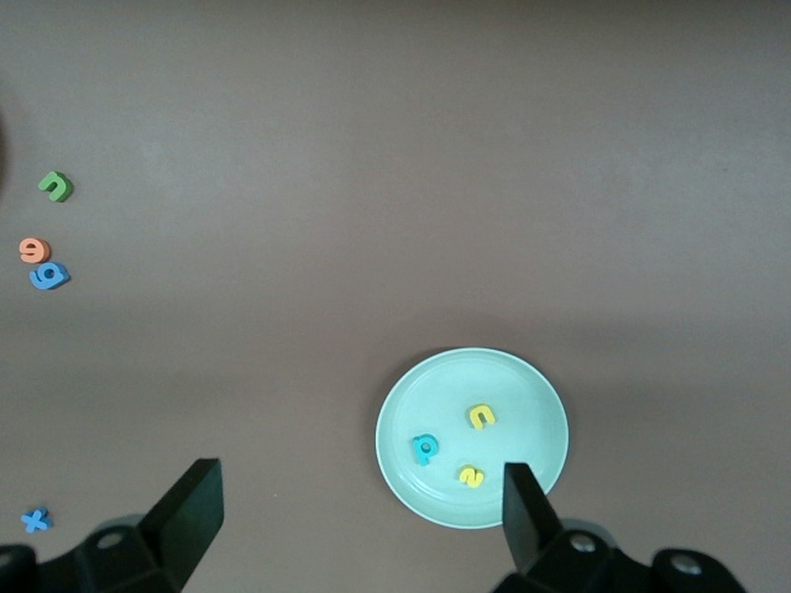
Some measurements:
Q1. How much left-right adjustment before the fingers are lined up with the blue plate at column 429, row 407? Use m. Format: JSON Positive means left.
A1. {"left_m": -0.047}

Q2. Advance the TCP 0.53 meters along its approach direction: would it remain short of the blue plate? Format: JSON
A2. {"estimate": false}

